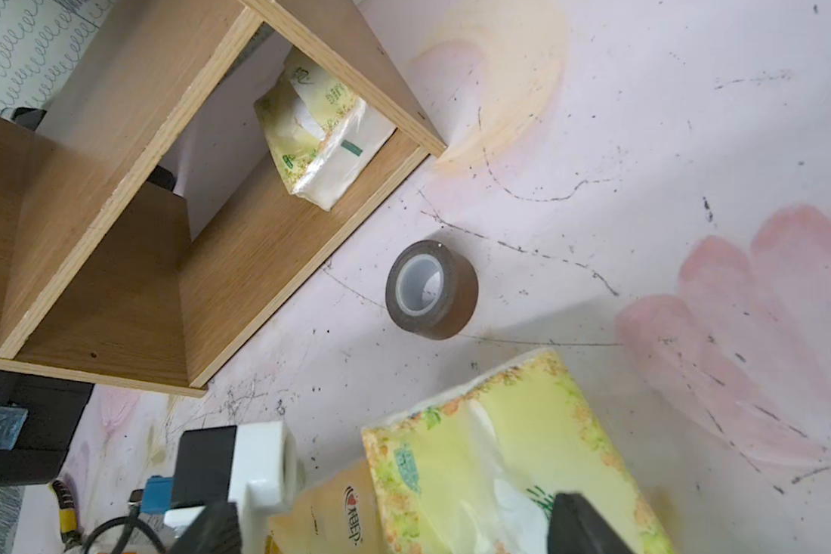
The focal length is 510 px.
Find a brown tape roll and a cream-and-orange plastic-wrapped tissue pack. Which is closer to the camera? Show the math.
Brown tape roll: at (433, 277), depth ≈ 32.1 cm
Cream-and-orange plastic-wrapped tissue pack: at (474, 460), depth ≈ 20.7 cm
Comparison: 20.7 < 32.1
Closer: cream-and-orange plastic-wrapped tissue pack
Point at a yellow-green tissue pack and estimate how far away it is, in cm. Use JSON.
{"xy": [328, 133], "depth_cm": 37.3}
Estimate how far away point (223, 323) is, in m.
0.464
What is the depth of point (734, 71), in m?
0.265
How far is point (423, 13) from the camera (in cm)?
45.1
